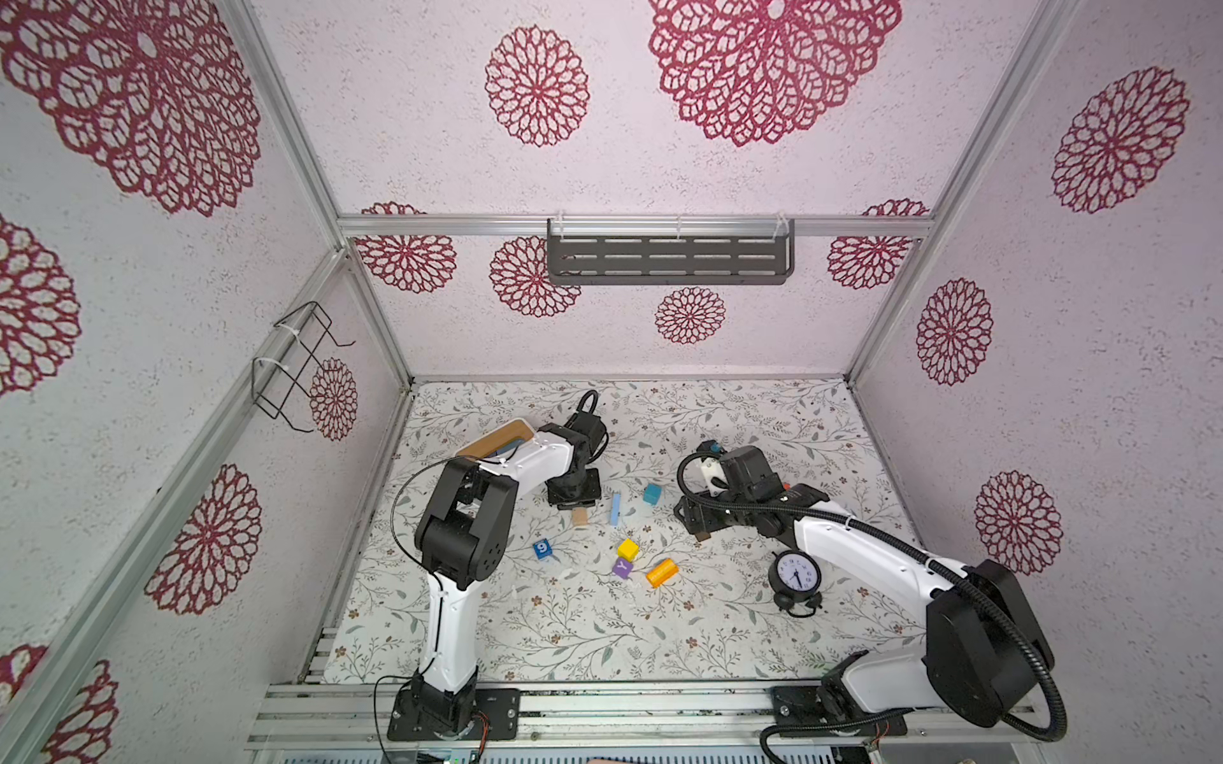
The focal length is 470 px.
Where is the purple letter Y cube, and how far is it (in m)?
(622, 567), 0.903 m
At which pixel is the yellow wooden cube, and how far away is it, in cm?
(629, 551), 91.6 cm
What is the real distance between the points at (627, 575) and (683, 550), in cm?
12.4
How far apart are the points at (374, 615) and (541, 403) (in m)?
0.575
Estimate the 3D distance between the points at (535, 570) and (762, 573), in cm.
43.6
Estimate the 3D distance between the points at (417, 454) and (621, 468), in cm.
46.9
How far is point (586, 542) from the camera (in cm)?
94.8
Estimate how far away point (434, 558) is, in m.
0.571
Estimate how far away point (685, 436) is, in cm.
112.9
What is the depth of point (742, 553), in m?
0.935
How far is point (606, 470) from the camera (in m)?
1.063
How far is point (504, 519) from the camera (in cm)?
55.6
